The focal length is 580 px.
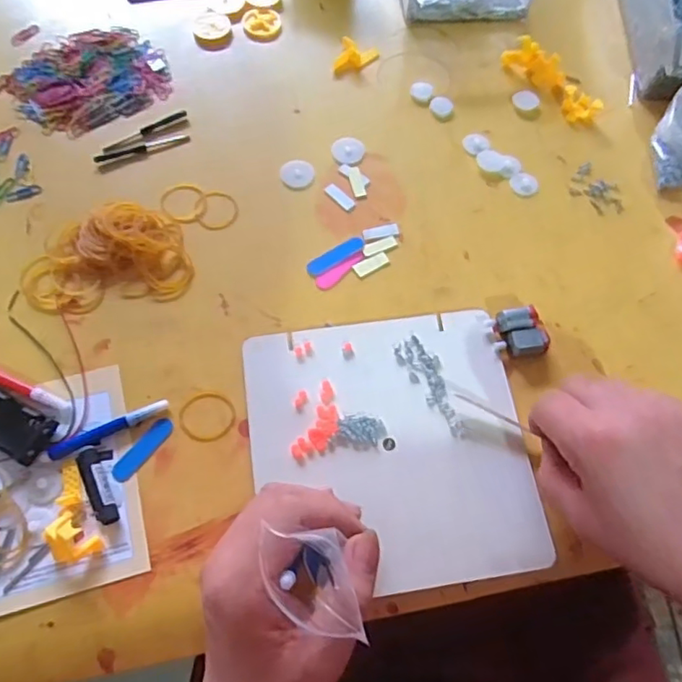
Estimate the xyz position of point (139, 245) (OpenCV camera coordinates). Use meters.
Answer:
(-0.150, -0.070, 0.430)

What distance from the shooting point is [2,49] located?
1.712ft

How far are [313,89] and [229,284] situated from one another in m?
0.208

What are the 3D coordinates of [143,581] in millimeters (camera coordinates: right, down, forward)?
(-117, 143, 340)

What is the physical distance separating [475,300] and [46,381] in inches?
12.04

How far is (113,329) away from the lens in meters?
0.412

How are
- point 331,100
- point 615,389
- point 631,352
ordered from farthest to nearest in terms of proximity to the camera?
point 331,100, point 631,352, point 615,389

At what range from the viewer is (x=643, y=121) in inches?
19.99

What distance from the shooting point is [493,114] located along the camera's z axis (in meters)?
0.506

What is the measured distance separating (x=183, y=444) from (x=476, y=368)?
0.673ft

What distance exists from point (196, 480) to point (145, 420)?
0.175ft

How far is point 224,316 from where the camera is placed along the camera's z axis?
41.8 cm

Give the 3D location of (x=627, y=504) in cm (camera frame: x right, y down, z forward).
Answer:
(14.0, 8.0, 27.8)

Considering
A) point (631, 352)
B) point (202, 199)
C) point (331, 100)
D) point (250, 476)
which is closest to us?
point (250, 476)

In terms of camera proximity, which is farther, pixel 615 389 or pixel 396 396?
pixel 396 396

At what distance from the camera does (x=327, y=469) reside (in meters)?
0.371

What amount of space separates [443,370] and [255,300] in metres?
0.145

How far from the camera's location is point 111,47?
1.720ft

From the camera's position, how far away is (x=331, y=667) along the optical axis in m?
0.267

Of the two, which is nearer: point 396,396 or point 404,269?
point 396,396

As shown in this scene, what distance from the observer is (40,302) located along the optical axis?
1.365ft

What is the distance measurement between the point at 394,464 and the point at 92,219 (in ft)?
0.923

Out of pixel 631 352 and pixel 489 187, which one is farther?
pixel 489 187
